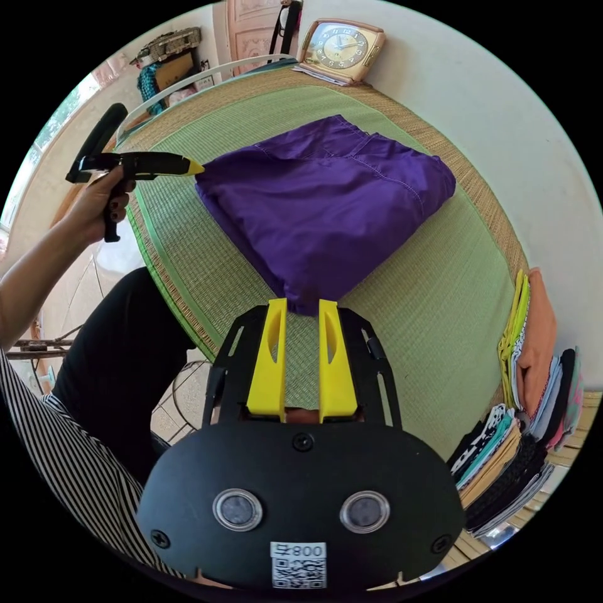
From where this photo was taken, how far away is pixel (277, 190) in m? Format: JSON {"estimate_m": 0.201}
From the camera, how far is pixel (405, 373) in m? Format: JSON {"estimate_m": 0.201}
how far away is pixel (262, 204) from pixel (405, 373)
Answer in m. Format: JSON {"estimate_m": 0.286}
